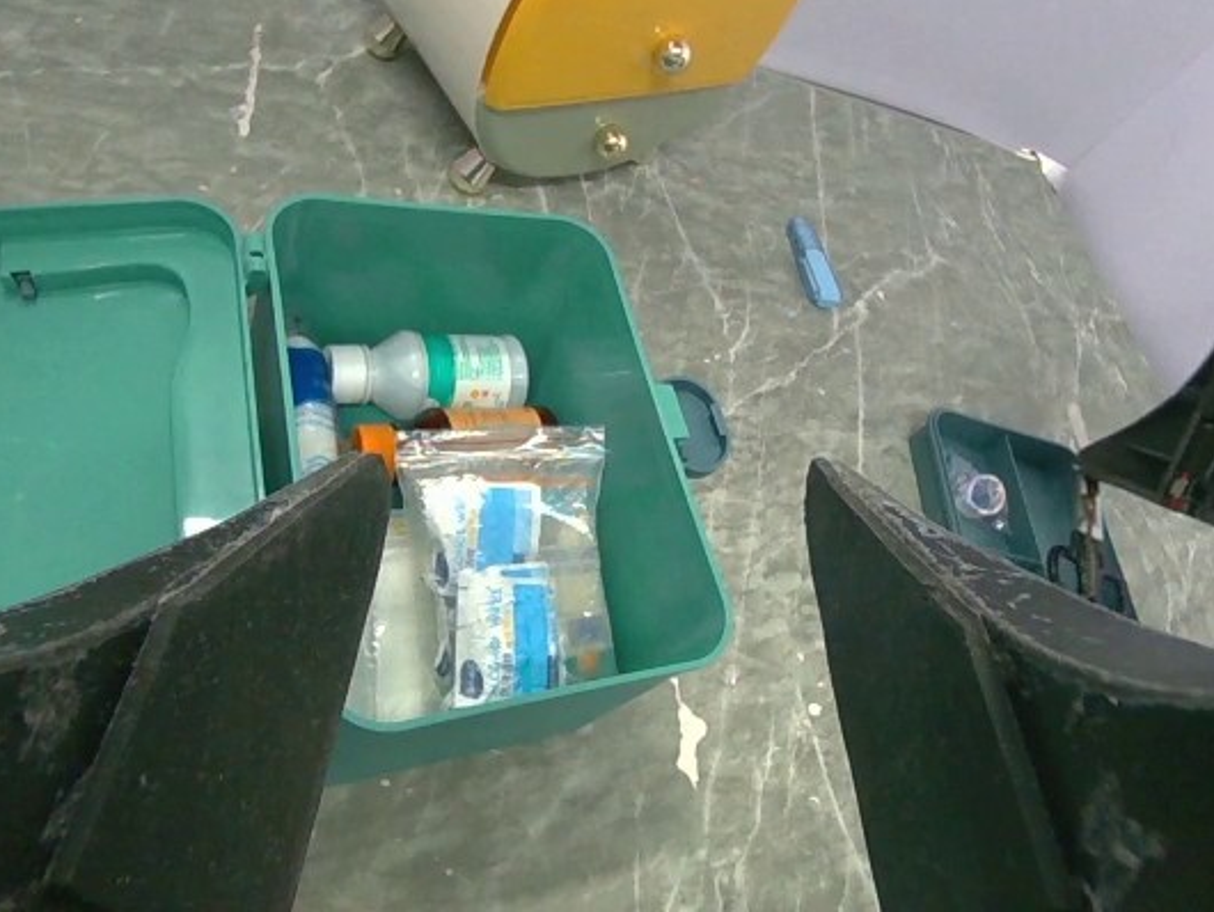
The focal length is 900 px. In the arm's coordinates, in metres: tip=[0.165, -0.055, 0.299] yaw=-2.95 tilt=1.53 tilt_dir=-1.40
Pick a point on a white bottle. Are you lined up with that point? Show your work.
White bottle: at (411, 374)
Where the gripper would land if lowered vertically: (383, 732)
Offset right in the image ≈ 0.000 m
Offset up in the image ≈ 0.188 m
Image right, in the arm's axes = (cos(yaw), sin(yaw)) = (cos(-2.95), sin(-2.95)) = (-0.982, -0.190)
Image up, in the arm's axes = (-sin(yaw), cos(yaw)) = (0.190, -0.982)
Move = offset right * image right + offset up * image up = 0.000 * (-0.982, -0.190) + 0.188 * (0.190, -0.982) = (0.036, -0.185) m
Goal = tip + move = (0.165, -0.055) + (0.036, -0.185) = (0.201, -0.240) m
Distance to move = sqrt(0.036^2 + (-0.185)^2) = 0.188 m
Lined up (within 0.02 m)? 0.188 >= 0.02, so no
